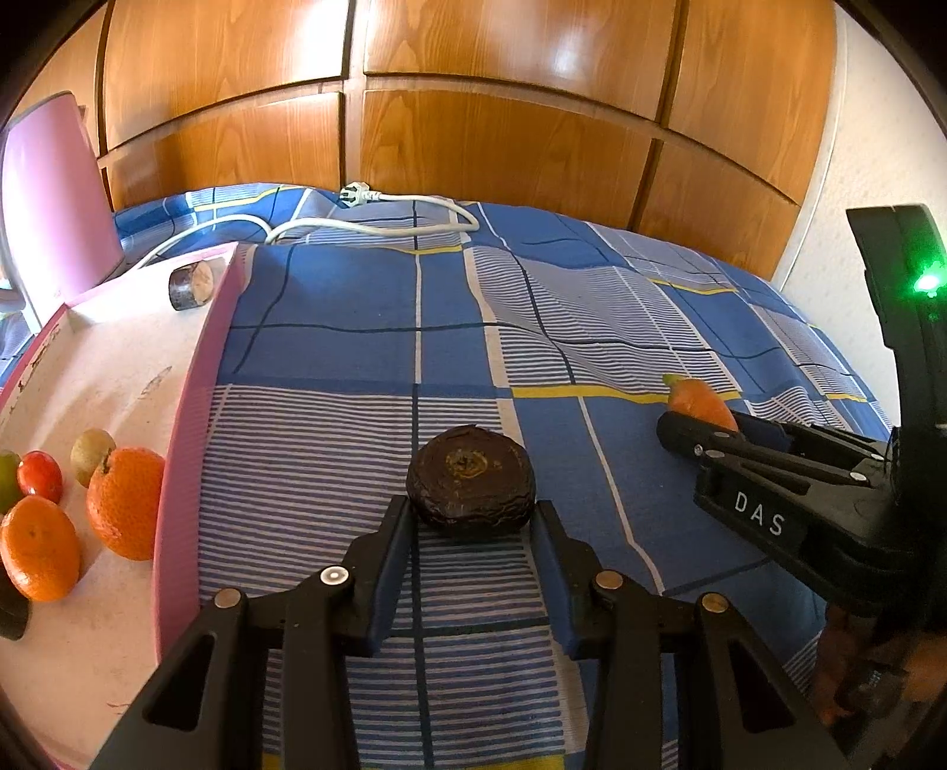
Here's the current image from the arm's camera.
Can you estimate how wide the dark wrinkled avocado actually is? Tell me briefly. roughly 1.7 inches
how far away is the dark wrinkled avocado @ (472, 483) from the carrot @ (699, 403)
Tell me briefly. Roughly 4.7 inches in a straight line.
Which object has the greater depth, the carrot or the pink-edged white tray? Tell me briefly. The carrot, I'd say.
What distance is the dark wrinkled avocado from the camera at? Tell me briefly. Around 4.5 inches.
